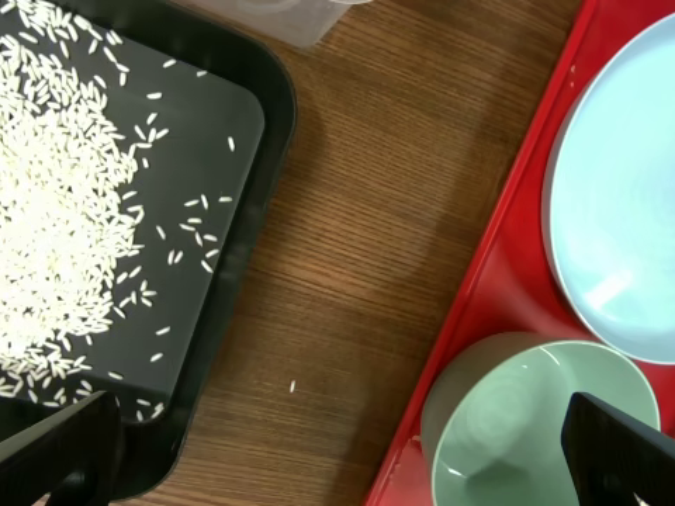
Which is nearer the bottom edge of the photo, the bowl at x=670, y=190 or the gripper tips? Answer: The gripper tips.
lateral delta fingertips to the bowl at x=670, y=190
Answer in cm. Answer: 17.6 cm to the right.
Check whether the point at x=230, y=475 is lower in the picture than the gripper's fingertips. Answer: Yes.
